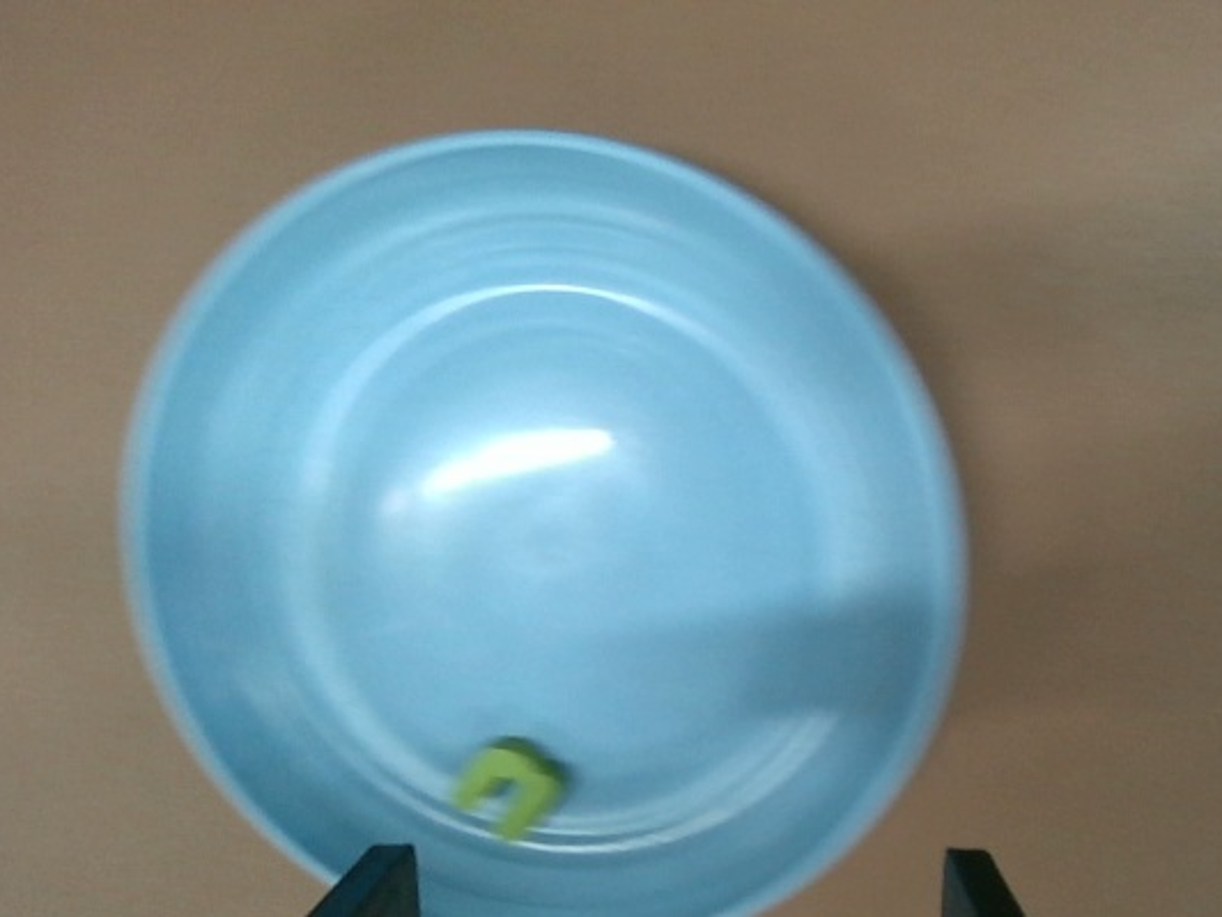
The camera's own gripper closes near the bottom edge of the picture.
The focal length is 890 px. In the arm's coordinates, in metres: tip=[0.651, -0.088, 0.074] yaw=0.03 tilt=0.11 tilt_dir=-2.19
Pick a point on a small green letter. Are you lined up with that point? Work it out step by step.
Small green letter: pixel (504, 777)
Where the gripper would land: (715, 748)
Error right in the picture ≈ -0.058 m
Error up in the picture ≈ -0.009 m
Picture right, in the arm's axes = (cos(yaw), sin(yaw)) = (cos(0.03), sin(0.03)) = (1.000, 0.030)
Picture up, in the arm's axes = (-sin(yaw), cos(yaw)) = (-0.030, 1.000)
Move = error right × picture right + error up × picture up = -0.058 × (1.000, 0.030) + (-0.009) × (-0.030, 1.000) = (-0.058, -0.011) m
Goal = tip + move = (0.651, -0.088) + (-0.058, -0.011) = (0.593, -0.099) m
Length of the move = √((-0.058)² + (-0.011)²) = 0.059 m
Lined up (within 0.02 m)? 0.059 ≥ 0.02, so no
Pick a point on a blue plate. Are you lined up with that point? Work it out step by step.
Blue plate: pixel (545, 414)
Where the gripper would land: (715, 748)
Error right in the picture ≈ -0.040 m
Error up in the picture ≈ 0.087 m
Picture right, in the arm's axes = (cos(yaw), sin(yaw)) = (cos(0.03), sin(0.03)) = (1.000, 0.030)
Picture up, in the arm's axes = (-sin(yaw), cos(yaw)) = (-0.030, 1.000)
Move = error right × picture right + error up × picture up = -0.040 × (1.000, 0.030) + 0.087 × (-0.030, 1.000) = (-0.043, 0.086) m
Goal = tip + move = (0.651, -0.088) + (-0.043, 0.086) = (0.608, -0.002) m
Length of the move = √((-0.043)² + 0.086²) = 0.096 m
Lined up (within 0.02 m)? 0.096 ≥ 0.02, so no
